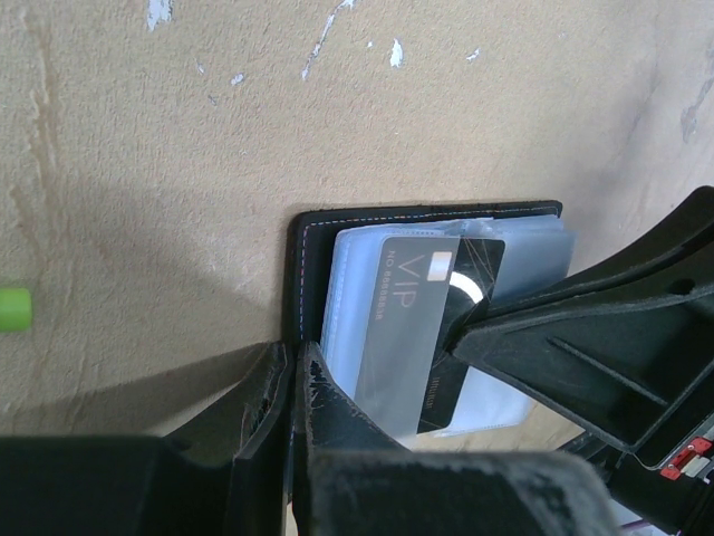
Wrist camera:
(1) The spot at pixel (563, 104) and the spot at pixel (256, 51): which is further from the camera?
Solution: the spot at pixel (563, 104)
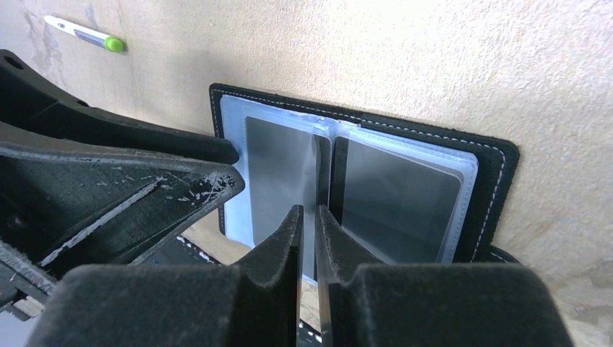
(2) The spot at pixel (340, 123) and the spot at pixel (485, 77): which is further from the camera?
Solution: the spot at pixel (340, 123)
